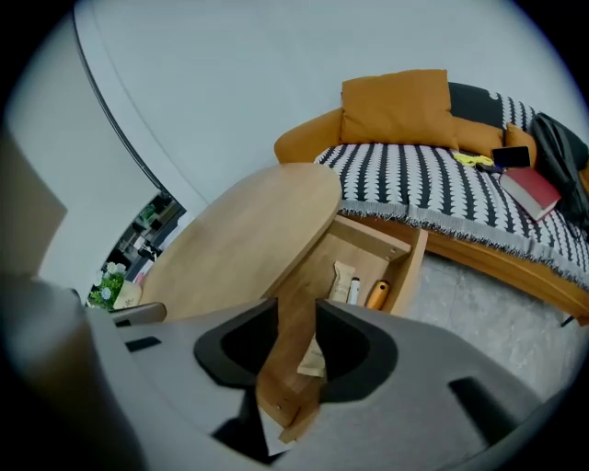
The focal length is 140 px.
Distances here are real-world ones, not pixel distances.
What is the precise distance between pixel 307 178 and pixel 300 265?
0.733 ft

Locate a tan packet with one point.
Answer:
(315, 361)

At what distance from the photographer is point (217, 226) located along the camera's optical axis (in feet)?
1.197

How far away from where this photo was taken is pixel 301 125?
50.3cm

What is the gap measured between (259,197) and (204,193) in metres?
0.407

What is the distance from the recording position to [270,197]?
1.163 feet

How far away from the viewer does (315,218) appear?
243 mm

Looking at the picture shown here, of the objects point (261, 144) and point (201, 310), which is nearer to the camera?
point (201, 310)

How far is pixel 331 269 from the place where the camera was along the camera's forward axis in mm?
288

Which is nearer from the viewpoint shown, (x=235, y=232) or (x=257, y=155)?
(x=235, y=232)

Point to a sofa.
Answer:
(404, 114)

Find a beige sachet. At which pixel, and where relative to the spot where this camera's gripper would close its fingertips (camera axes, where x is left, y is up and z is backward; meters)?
(342, 279), offset (-0.099, -0.041, -0.154)

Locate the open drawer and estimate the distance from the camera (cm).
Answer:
[411,266], 16.8 cm

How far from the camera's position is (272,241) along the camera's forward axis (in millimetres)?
244

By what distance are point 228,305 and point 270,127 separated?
0.873m

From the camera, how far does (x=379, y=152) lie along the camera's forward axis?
45.5 centimetres

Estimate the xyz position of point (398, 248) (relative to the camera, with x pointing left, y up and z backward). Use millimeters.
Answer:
(-180, -30, -210)

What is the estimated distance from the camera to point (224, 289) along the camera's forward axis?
21.1cm

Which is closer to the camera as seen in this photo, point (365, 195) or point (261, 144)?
point (365, 195)

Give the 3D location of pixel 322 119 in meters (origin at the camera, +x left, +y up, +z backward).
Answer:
(-0.123, 0.528, -0.539)

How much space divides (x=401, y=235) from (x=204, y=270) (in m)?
0.498
